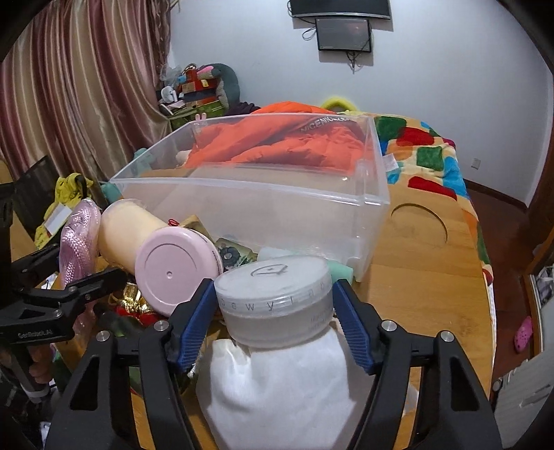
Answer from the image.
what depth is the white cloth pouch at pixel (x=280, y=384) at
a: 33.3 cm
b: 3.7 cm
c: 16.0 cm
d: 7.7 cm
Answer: d
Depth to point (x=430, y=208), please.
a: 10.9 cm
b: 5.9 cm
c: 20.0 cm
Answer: c
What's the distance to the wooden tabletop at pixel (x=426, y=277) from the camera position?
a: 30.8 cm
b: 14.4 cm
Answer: b
